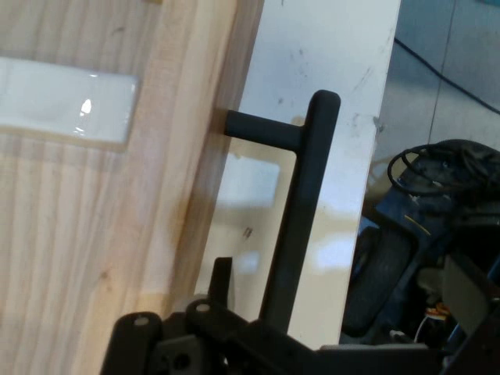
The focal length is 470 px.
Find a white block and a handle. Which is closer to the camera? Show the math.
White block: at (66, 102), depth ~ 27.5 cm
Handle: at (301, 212), depth ~ 22.6 cm
Depths: 22.6 < 27.5
Answer: handle
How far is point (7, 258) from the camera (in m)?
0.290
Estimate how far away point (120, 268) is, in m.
0.193
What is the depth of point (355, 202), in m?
0.302
